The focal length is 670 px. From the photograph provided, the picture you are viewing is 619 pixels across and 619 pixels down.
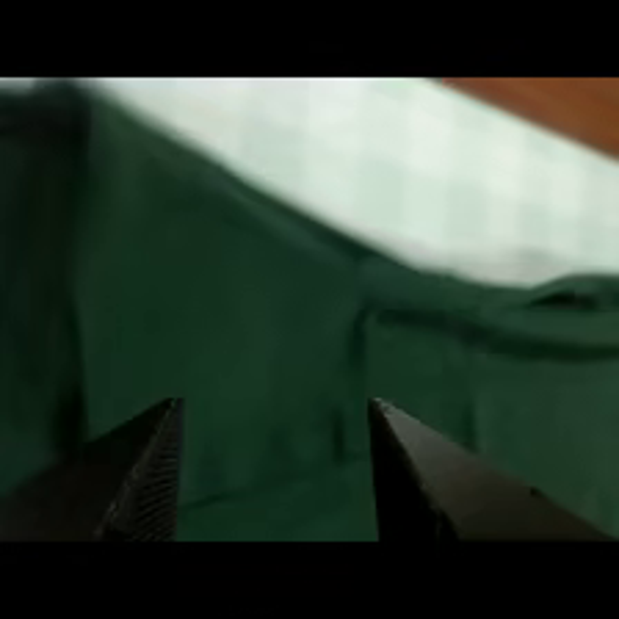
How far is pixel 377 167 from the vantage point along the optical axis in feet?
1.244

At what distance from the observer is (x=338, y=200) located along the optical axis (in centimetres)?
36.4

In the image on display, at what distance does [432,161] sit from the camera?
1.331 ft

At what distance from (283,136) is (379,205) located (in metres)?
0.076

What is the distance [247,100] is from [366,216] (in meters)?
0.096

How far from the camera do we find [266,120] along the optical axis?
333mm

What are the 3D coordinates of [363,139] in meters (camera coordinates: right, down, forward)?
(0.042, -0.101, 0.372)

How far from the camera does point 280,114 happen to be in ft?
1.107

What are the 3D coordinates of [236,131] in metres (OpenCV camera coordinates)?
(-0.025, -0.092, 0.323)

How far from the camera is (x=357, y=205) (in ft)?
1.224

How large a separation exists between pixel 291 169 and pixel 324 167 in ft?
0.073

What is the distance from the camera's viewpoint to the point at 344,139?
0.363 meters

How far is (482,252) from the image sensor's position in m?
0.440

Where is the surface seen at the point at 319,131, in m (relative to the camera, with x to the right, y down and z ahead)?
(0.016, -0.101, 0.353)

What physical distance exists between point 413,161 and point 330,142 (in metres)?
0.065

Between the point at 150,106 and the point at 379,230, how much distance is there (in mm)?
151

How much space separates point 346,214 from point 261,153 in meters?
0.064

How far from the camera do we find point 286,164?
341 mm
